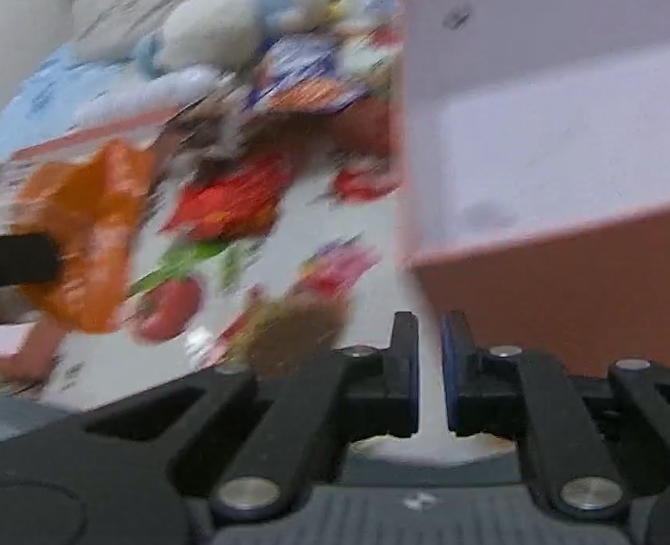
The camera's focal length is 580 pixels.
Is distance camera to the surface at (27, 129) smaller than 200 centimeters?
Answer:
yes
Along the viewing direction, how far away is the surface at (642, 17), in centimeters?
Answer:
Close to 43.0 centimeters.
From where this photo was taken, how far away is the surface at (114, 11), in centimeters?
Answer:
Depth: 105.1 centimeters.
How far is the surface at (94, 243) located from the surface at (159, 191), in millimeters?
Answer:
It comes to 363 millimeters.
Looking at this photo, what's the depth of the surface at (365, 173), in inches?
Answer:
I'd estimate 18.6 inches.
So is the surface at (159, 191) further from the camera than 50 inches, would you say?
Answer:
no
